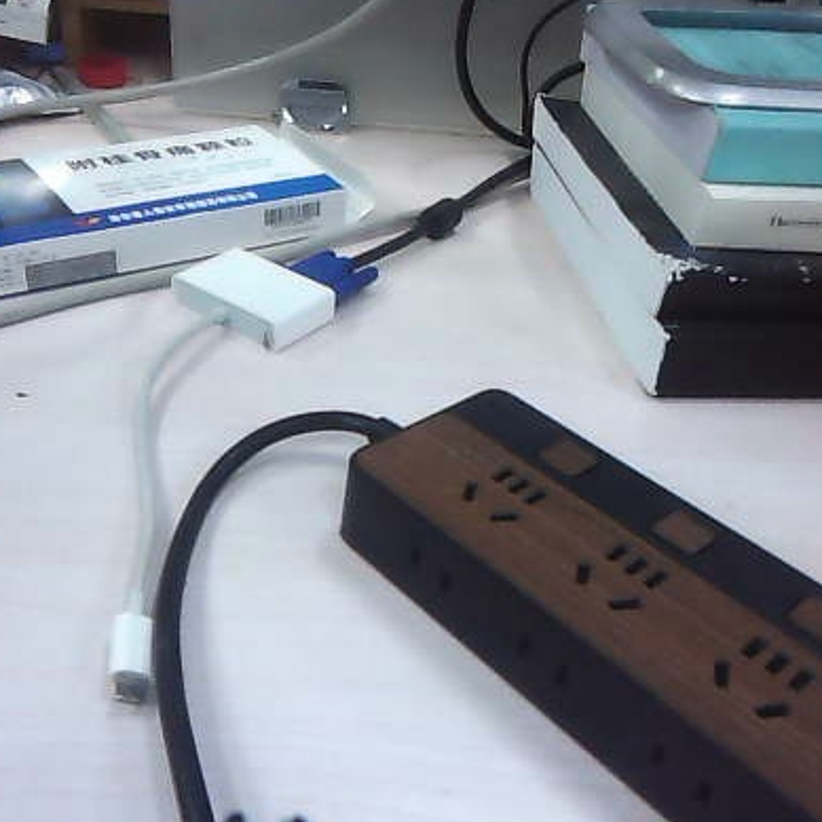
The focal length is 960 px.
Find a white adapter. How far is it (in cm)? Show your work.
Pixel: (256, 294)
Edge pixels: (193, 265), (320, 329)
Size in the image = √((320 − 193)² + (329 − 265)²) = 142 px
Actual size ≈ 6.3 cm
Distance = focal length × actual size / size in the image = 960 × 6.3 / 142 = 42.6 cm
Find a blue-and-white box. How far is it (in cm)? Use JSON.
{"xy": [142, 203], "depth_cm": 45.1}
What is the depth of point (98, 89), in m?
0.640
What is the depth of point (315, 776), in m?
0.243
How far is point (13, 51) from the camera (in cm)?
64.2
